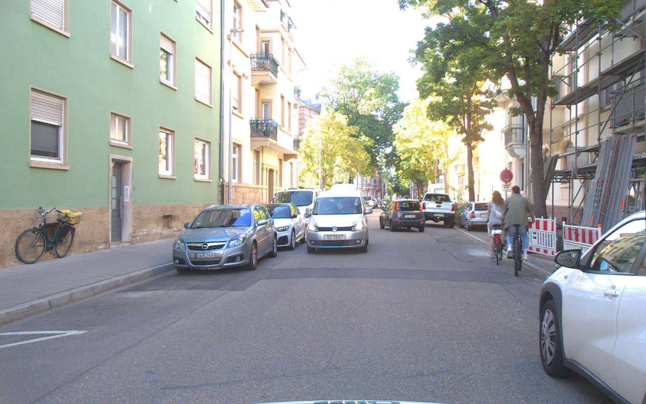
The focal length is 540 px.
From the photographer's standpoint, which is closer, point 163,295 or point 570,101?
point 163,295

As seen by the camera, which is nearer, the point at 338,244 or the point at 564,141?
the point at 338,244

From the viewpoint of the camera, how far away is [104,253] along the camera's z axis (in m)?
13.9

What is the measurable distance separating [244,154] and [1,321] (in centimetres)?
2099

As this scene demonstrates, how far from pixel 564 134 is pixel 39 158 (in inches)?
809

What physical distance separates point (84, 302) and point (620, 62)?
14.5 meters

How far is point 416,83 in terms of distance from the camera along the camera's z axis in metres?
34.5

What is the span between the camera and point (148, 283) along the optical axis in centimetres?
1065

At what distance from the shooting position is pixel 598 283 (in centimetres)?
402

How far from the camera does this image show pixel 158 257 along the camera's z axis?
541 inches

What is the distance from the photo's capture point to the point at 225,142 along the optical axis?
24637 mm

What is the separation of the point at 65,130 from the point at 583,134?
18.3 metres

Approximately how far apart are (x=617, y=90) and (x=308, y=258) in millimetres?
10414

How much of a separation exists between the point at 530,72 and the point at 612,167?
281 inches

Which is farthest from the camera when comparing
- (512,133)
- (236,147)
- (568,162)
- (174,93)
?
(512,133)

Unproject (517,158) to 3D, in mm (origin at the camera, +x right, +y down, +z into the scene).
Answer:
(11363, -2320, 32549)

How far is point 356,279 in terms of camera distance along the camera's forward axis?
1034 centimetres

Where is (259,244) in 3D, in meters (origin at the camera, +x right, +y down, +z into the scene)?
(-1.57, 1.00, 12.39)

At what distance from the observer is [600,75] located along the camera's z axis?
639 inches

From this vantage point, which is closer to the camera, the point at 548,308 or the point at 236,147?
the point at 548,308

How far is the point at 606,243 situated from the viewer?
418cm

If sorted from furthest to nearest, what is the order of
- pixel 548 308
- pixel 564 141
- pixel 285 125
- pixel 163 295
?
pixel 285 125 → pixel 564 141 → pixel 163 295 → pixel 548 308

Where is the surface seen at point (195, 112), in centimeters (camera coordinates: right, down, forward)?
(-511, -317, 2099)
